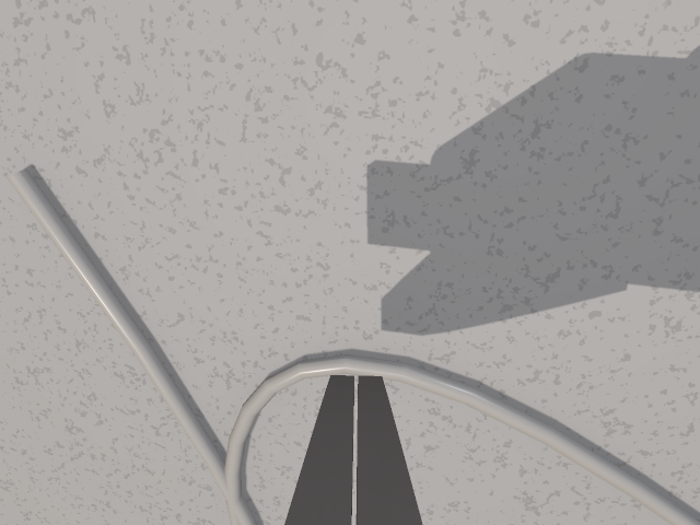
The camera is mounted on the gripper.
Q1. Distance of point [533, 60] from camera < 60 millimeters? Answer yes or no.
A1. no

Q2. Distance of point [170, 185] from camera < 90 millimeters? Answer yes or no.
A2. no

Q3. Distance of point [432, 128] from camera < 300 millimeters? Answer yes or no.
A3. yes

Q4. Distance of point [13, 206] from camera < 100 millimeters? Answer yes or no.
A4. no

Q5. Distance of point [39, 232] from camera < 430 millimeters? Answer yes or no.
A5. yes

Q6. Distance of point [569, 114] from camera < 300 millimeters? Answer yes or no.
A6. yes

